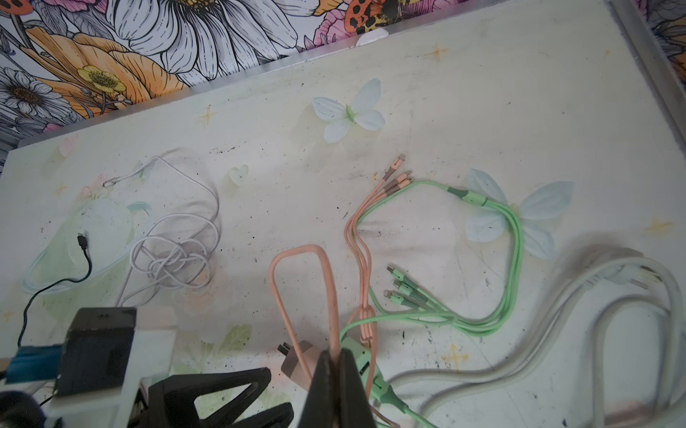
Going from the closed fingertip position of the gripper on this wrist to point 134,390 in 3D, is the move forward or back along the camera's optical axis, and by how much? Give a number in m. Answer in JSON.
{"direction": "forward", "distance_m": 0.031}

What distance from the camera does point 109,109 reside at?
0.512 m

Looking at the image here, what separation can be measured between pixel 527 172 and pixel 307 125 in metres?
0.291

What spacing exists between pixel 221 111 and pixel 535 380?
0.534 m

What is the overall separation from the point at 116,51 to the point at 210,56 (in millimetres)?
148

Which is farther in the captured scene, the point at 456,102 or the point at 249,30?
the point at 249,30

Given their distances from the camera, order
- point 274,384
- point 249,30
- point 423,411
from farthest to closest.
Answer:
point 249,30 → point 274,384 → point 423,411

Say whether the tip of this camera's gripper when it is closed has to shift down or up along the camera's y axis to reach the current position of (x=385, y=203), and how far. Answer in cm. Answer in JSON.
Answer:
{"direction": "up", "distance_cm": 7.4}

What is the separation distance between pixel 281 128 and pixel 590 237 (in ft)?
1.311

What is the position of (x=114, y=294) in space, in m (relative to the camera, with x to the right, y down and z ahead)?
(-0.342, 0.101, 0.368)

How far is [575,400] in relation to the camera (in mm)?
218

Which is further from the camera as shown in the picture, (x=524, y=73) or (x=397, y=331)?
(x=524, y=73)

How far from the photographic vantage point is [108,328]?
0.120 m

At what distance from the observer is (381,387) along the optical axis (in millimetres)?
234

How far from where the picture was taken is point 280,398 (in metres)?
0.276

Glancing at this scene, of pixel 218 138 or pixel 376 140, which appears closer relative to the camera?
pixel 376 140

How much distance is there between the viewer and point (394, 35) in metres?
0.369

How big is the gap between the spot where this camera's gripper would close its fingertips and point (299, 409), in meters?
0.229

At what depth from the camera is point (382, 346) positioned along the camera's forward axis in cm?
26.6

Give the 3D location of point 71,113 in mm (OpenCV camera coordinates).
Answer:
(-567, -221, 515)

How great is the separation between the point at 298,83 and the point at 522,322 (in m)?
0.420

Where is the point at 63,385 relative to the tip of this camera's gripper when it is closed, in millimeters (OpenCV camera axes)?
(-128, 19, 16)

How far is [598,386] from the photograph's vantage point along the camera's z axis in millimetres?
206

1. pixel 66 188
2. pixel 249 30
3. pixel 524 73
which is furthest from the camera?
pixel 66 188

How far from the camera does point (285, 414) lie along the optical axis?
0.181 meters

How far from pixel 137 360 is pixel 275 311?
0.182 metres

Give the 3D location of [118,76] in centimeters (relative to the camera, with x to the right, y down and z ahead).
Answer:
(-40.4, -25.5, 44.4)
